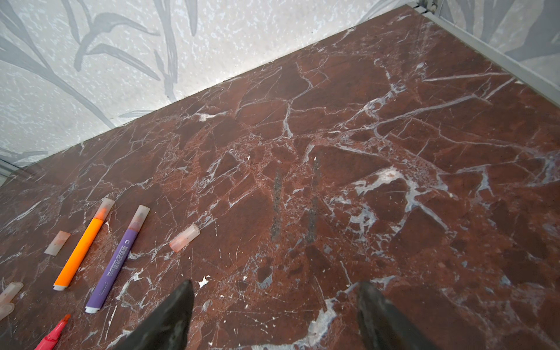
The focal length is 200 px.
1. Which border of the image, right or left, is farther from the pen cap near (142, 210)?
right
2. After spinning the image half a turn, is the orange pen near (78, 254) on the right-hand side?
yes
